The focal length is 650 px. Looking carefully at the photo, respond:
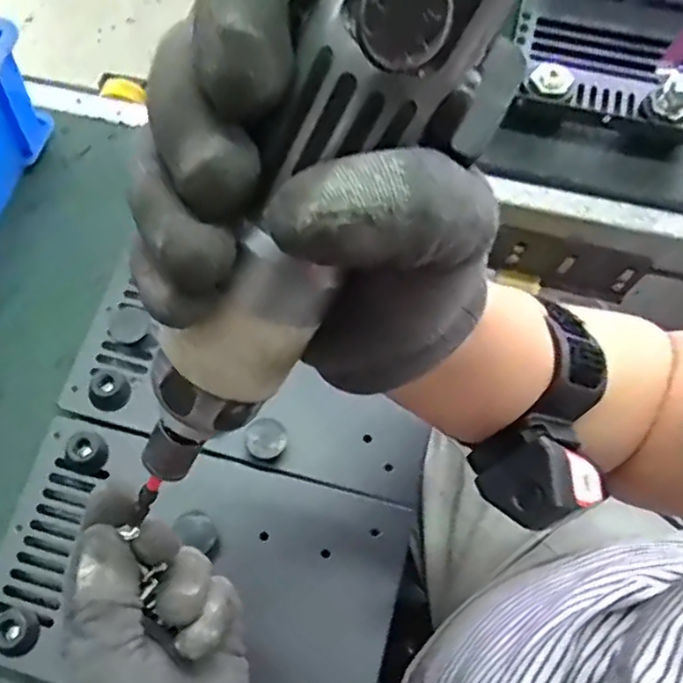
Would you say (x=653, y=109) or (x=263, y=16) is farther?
(x=653, y=109)

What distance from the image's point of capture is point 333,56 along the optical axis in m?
0.149

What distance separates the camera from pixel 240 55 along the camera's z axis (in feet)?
0.475

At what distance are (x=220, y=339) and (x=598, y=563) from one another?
1.224 ft

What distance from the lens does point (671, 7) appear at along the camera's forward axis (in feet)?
1.968

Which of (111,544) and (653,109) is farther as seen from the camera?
(653,109)

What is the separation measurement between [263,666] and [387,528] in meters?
0.105

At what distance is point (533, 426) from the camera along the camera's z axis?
0.920 ft

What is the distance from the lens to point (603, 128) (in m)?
0.533

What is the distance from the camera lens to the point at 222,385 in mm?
186

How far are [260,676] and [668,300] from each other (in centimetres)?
43.7

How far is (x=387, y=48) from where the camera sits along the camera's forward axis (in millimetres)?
143

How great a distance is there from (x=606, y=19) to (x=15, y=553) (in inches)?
23.27

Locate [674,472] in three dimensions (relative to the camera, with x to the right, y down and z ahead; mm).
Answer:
(161, 67, 335)

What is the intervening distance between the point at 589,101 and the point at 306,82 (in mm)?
456

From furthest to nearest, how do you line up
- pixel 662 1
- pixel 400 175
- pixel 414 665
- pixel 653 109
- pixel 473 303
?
pixel 662 1, pixel 653 109, pixel 414 665, pixel 473 303, pixel 400 175

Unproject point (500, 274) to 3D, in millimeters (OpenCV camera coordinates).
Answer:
(126, -50, 571)

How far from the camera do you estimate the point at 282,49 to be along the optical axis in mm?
151

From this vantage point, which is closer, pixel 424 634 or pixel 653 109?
pixel 653 109

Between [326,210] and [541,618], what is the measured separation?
1.167 ft

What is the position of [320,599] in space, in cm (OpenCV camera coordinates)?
(-1.2, 14.6, 34.9)

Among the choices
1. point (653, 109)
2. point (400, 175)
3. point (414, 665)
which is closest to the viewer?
point (400, 175)

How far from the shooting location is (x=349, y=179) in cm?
14.7
